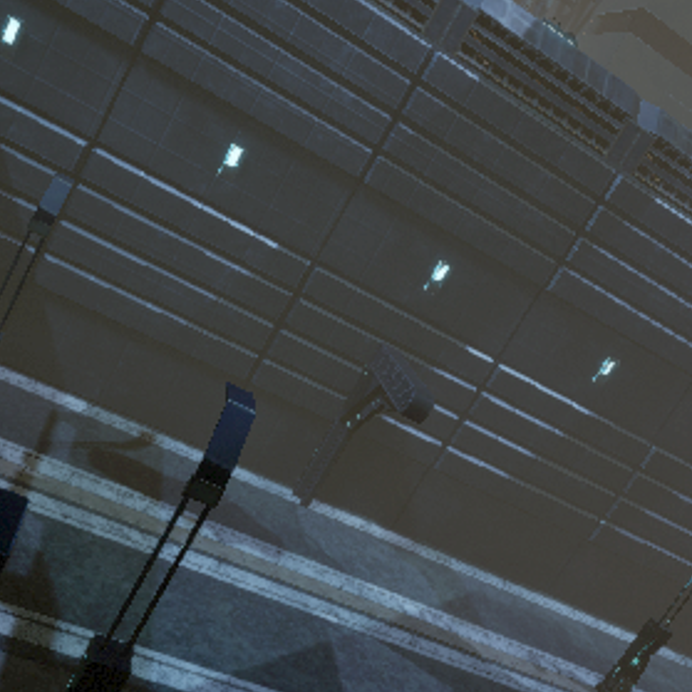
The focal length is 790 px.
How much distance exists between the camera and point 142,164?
19248 millimetres

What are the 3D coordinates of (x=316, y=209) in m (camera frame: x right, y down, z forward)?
(-0.73, -3.44, 20.15)

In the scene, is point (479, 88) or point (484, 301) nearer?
point (479, 88)

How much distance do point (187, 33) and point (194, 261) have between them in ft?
17.2

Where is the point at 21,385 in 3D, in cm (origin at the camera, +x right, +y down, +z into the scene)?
(-791, 98, 1941)

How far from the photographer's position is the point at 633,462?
951 inches

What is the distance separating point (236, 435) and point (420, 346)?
1352cm

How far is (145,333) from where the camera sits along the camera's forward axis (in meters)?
20.1

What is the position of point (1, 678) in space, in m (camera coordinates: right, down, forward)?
(-4.80, 4.64, 11.01)

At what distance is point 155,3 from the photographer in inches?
704

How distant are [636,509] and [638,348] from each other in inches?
209

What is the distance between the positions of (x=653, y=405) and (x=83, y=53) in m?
18.3

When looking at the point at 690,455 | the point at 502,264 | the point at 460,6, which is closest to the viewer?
the point at 460,6

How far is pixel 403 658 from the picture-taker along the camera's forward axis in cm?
1717

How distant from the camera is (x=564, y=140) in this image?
2057cm

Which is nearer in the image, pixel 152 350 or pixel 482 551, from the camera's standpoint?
pixel 152 350

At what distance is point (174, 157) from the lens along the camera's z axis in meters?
19.1

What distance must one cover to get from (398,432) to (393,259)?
4940mm

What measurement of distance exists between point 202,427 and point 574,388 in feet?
35.3

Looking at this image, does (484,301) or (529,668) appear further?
(484,301)

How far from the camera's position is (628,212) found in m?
21.5

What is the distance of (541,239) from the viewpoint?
839 inches

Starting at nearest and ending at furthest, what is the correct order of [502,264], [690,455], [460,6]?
1. [460,6]
2. [502,264]
3. [690,455]
